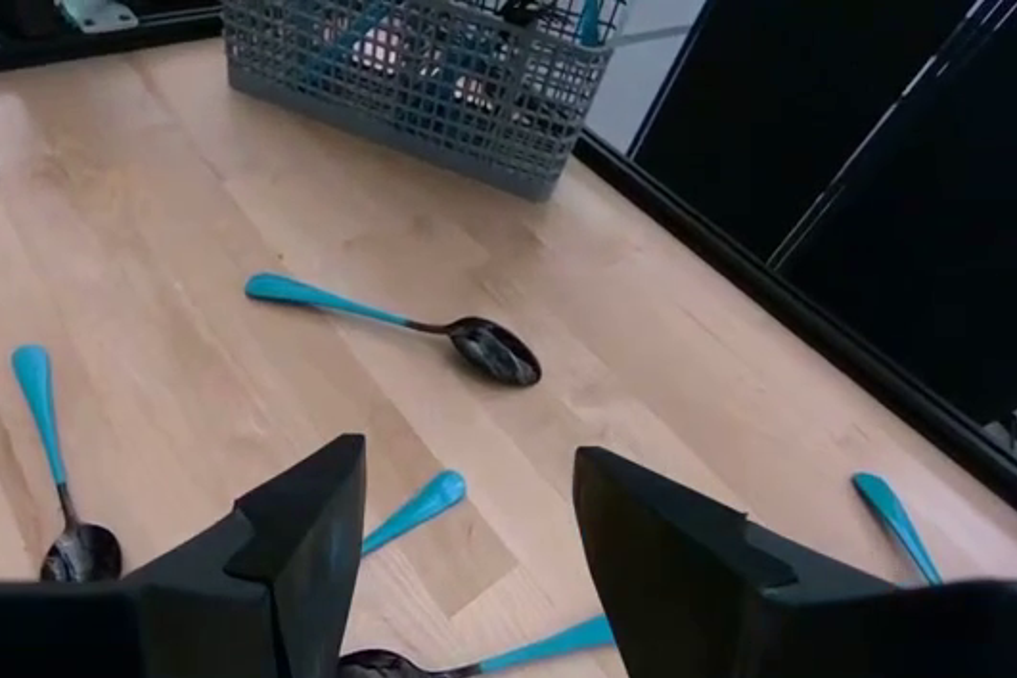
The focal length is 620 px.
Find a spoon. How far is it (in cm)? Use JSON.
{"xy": [493, 347], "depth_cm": 39.4}
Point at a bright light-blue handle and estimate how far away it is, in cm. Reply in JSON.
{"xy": [33, 362], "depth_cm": 34.8}
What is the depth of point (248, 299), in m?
0.404
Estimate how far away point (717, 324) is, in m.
0.456
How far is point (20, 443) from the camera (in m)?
0.319
